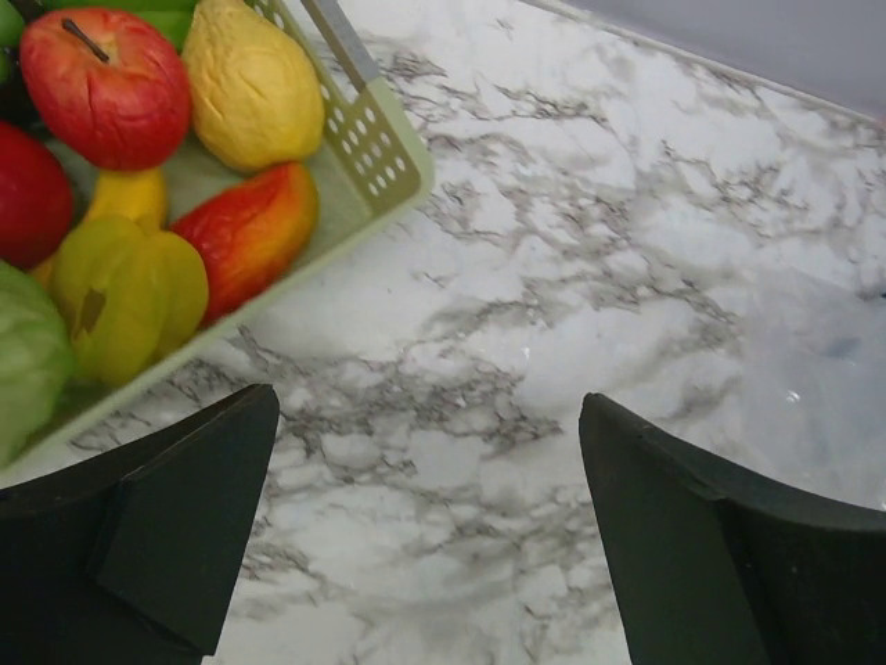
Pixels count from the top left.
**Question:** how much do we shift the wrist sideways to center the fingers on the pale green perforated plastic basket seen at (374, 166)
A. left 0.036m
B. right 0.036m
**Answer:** A

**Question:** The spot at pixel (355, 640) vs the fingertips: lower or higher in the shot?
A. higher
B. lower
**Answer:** B

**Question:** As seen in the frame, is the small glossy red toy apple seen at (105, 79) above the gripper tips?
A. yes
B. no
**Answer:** A

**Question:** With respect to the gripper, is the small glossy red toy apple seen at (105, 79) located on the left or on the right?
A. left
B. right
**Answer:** A

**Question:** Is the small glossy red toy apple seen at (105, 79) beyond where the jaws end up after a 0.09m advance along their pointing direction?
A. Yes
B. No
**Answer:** A

